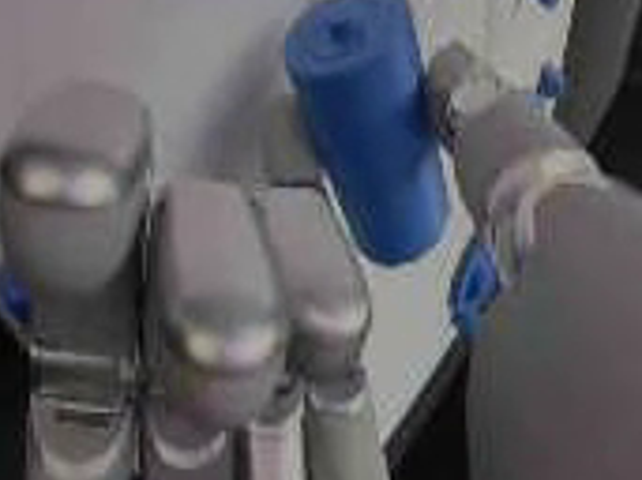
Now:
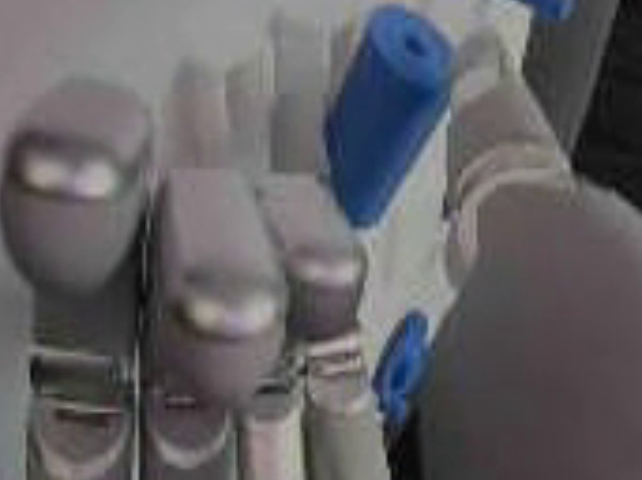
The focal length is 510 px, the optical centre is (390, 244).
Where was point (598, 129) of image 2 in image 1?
out of view
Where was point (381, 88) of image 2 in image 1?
moved
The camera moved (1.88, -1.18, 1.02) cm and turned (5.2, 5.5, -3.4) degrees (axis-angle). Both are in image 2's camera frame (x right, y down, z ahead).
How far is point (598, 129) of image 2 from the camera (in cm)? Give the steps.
Match in image 1: out of view, so can't triangulate
Depth: about 162.1 cm
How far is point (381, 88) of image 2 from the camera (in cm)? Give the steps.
Match in image 1: it moved, so can't triangulate
Depth: about 14.8 cm
